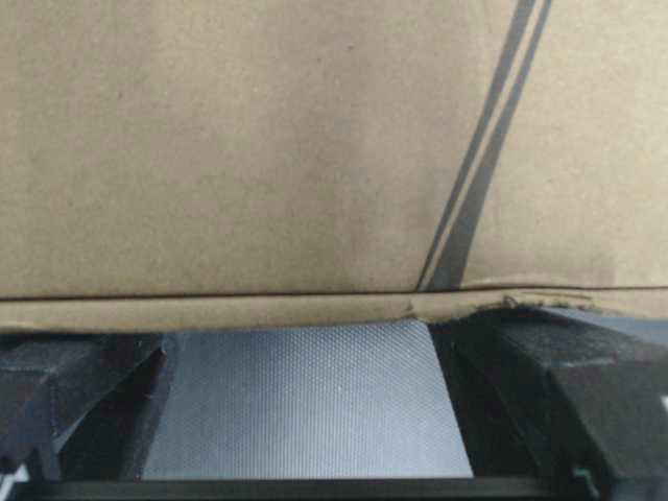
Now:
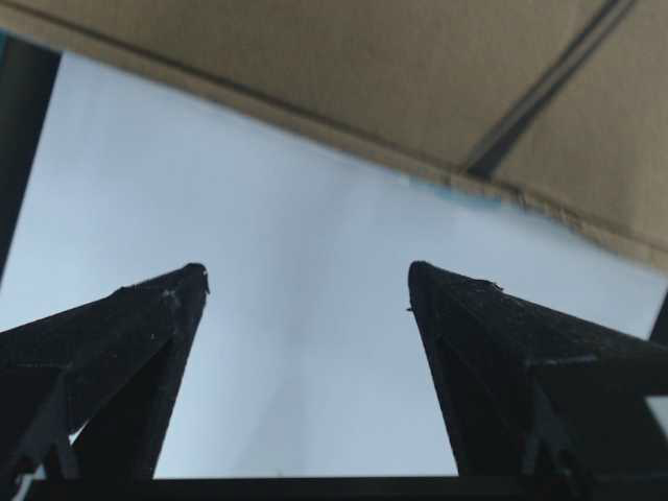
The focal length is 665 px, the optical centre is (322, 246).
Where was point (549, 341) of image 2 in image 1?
on the gripper
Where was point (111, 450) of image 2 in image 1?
on the gripper
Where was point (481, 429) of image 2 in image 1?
on the gripper
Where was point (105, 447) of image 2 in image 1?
on the gripper
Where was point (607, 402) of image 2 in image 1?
on the gripper
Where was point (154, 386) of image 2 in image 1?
on the gripper
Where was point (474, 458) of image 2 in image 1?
on the gripper
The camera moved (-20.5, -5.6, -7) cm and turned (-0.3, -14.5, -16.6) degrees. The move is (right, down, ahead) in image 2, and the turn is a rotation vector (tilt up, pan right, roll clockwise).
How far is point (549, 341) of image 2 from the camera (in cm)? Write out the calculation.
In image 1: it moves with the camera, so can't triangulate
Estimated depth ≈ 9.9 cm
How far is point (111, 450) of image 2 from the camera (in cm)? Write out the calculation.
In image 1: it moves with the camera, so can't triangulate
Estimated depth ≈ 12.4 cm
